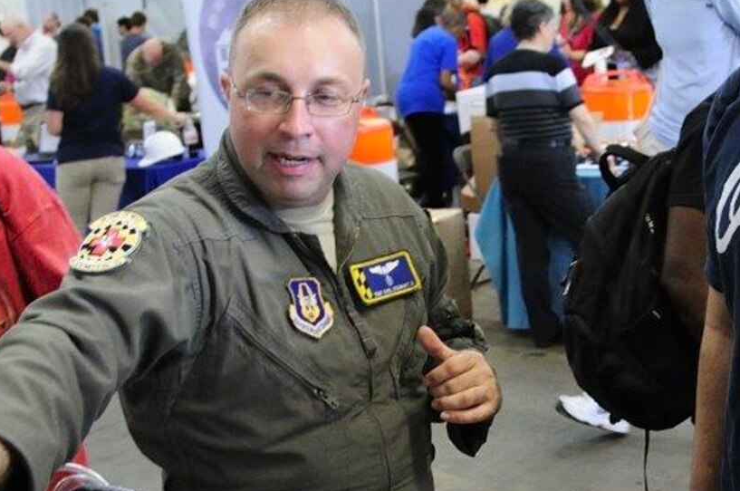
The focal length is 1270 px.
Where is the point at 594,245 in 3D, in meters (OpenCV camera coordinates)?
(0.38, 0.00, 2.15)

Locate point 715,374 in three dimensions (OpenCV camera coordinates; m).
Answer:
(0.45, 0.17, 1.63)

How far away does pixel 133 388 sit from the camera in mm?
1568

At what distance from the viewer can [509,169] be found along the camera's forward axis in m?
5.40

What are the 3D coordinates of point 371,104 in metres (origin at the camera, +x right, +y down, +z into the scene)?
(0.03, -1.19, 10.97)

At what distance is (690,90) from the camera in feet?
13.6

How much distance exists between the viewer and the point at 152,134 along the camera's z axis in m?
8.34

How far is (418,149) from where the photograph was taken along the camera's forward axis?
844 centimetres

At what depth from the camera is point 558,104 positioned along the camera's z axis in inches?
207

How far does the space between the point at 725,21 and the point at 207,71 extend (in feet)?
10.7

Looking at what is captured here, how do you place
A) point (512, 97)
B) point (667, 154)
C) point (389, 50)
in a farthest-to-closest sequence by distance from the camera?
point (389, 50) > point (512, 97) > point (667, 154)

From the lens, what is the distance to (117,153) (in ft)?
23.5

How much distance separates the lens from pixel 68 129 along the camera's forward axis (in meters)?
7.05

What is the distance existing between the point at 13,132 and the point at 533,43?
642cm

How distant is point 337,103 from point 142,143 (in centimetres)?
715

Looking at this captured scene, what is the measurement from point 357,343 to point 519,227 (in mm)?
4048

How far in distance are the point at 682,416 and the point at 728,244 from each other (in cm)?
70

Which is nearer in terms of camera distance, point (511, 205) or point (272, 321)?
point (272, 321)

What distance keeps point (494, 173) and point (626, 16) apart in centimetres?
126

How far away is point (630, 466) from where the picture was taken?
166 inches

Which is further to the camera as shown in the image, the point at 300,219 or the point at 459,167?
the point at 459,167

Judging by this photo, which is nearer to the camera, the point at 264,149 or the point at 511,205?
the point at 264,149

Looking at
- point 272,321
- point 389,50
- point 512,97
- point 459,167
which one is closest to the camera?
point 272,321
